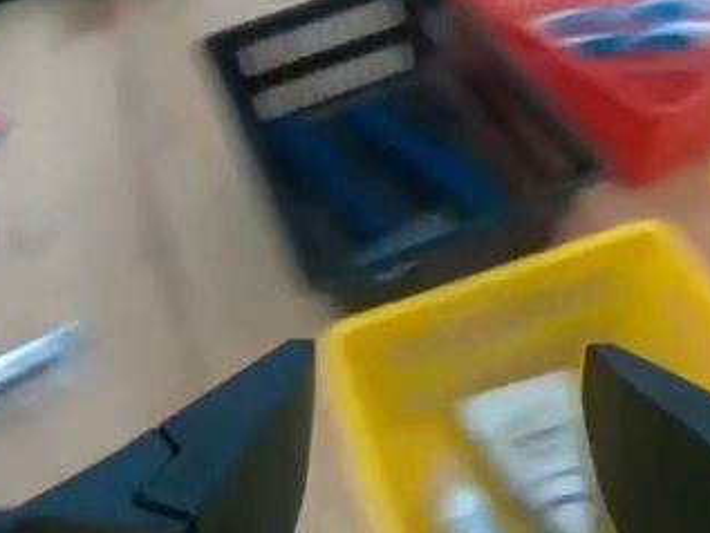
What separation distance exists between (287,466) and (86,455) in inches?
8.06

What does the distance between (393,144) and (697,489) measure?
0.256 meters

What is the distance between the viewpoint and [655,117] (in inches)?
9.99

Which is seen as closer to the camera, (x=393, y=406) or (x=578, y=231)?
(x=393, y=406)

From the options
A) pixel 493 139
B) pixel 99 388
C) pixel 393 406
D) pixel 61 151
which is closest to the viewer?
pixel 393 406

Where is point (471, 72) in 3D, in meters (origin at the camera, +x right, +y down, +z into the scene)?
(0.051, -0.085, 0.312)

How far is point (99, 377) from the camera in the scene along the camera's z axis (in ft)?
0.949

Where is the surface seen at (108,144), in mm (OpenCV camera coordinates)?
(-124, -62, 373)

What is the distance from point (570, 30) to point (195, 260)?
20.0 cm

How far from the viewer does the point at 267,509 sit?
0.082 m

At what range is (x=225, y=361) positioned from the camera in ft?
0.932

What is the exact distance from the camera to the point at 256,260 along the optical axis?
31.2cm

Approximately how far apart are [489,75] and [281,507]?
24.5 centimetres

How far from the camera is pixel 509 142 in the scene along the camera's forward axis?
0.295 meters

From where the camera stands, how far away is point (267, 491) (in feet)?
0.267

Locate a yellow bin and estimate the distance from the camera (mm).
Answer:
(668,294), 221 mm

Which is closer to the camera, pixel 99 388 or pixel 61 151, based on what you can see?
pixel 99 388

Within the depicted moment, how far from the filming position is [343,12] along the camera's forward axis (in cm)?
33.1
